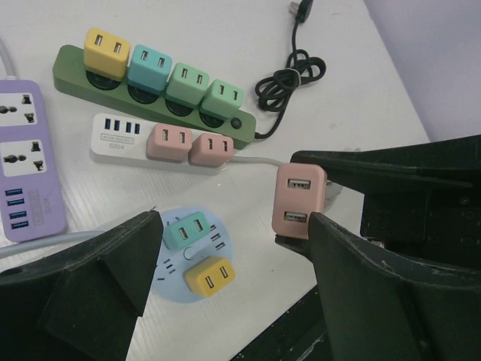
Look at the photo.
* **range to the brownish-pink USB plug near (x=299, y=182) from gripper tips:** 1.5 in
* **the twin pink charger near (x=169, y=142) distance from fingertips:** 6.9 in
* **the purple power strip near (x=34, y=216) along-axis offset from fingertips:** 2.5 in
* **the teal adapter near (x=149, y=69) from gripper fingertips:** 8.9 in
